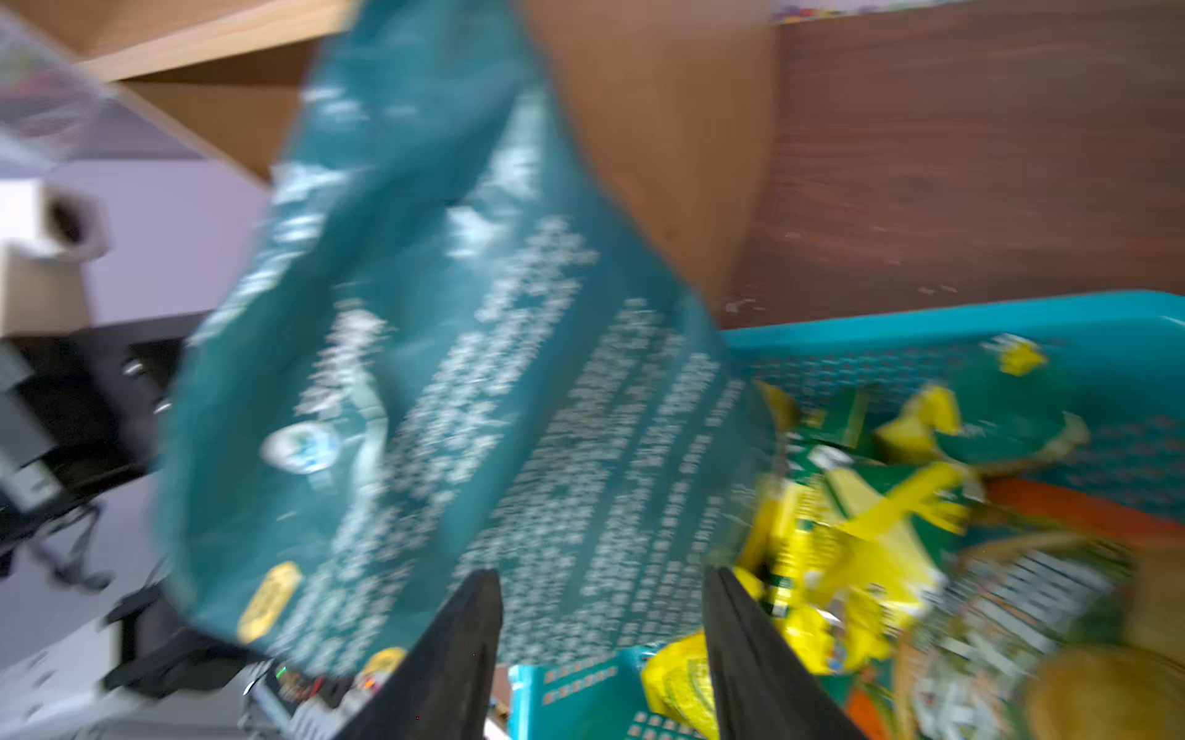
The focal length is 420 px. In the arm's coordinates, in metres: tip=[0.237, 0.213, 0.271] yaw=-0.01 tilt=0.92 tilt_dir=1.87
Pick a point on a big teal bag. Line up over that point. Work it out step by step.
Big teal bag: at (463, 391)
Going straight down, the gripper lands at: (691, 574)
Offset right in the image ≈ -0.051 m
Offset up in the image ≈ 0.055 m
Image right, in the arm's axes = (cos(yaw), sin(yaw)) = (cos(-0.01), sin(-0.01)) = (1.000, -0.010)
Image up, in the arm's axes = (-sin(yaw), cos(yaw)) = (0.010, 1.000)
Move = offset right · image right + offset up · image up = -0.051 · (1.000, -0.010) + 0.055 · (0.010, 1.000) = (-0.050, 0.056) m
Target = tip + move = (0.237, 0.213) + (-0.050, 0.056) = (0.187, 0.269) m
Length of the move = √((-0.050)² + 0.056²) = 0.075 m
Lined up before the move (within 0.02 m)? 0.075 ≥ 0.02, so no
